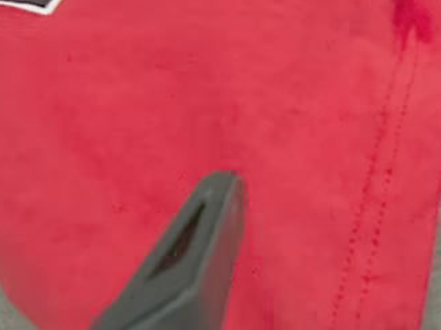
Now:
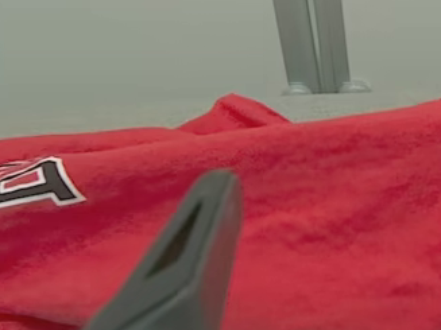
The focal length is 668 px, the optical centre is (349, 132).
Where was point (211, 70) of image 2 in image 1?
out of view
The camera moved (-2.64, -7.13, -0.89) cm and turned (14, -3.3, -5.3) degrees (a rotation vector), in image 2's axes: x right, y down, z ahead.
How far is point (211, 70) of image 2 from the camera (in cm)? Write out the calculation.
Same point in image 1: out of view, so can't triangulate
Estimated depth ≈ 78.7 cm
